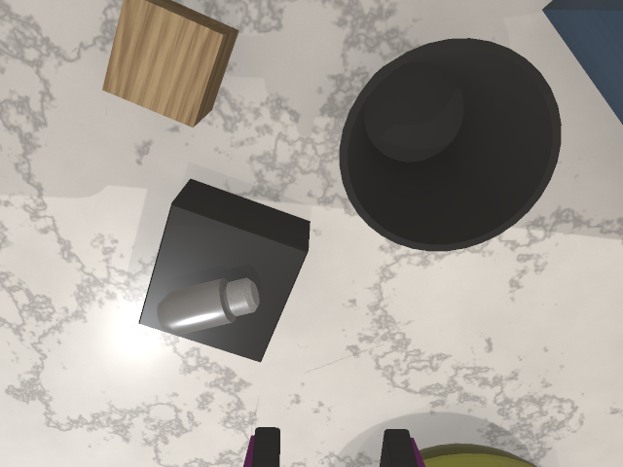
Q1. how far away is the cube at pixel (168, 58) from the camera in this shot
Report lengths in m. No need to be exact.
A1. It's about 0.20m away.

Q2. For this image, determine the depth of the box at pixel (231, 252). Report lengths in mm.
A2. The camera is 240mm from the box at pixel (231, 252).

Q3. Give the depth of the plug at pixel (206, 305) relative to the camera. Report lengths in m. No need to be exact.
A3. It's about 0.23m away.

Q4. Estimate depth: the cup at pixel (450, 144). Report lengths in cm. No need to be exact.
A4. Maybe 25cm.

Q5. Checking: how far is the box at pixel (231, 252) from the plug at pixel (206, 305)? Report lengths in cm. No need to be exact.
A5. They're about 3cm apart.

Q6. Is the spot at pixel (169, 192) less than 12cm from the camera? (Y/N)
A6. N.

